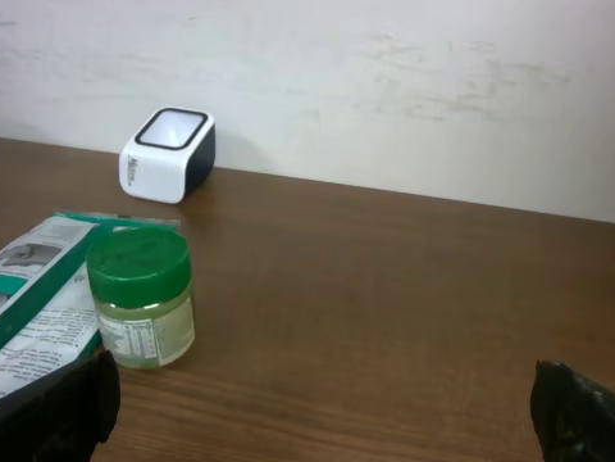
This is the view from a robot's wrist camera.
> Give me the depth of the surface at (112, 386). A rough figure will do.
Its depth is about 10 cm.
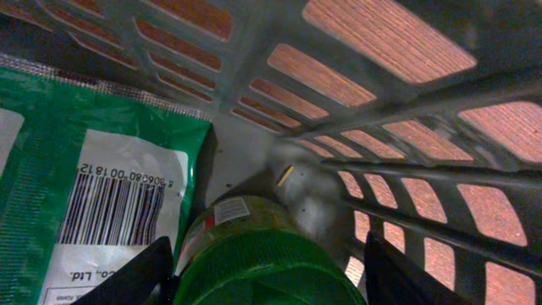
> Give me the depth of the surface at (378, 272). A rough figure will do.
Its depth is about 7 cm.
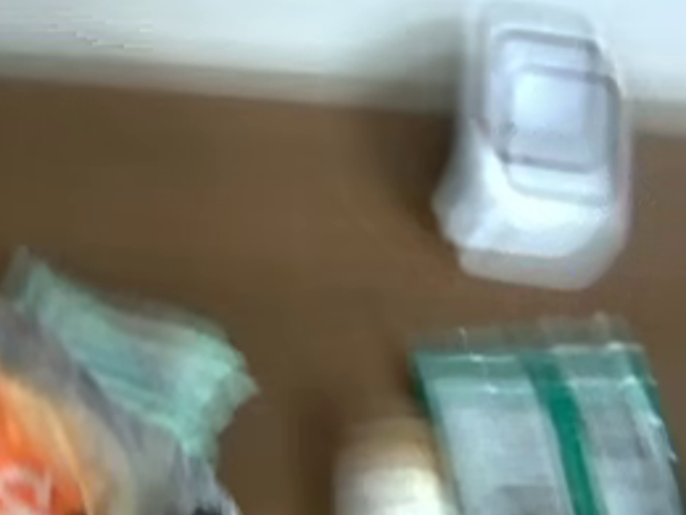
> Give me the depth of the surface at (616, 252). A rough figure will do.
Its depth is about 61 cm.
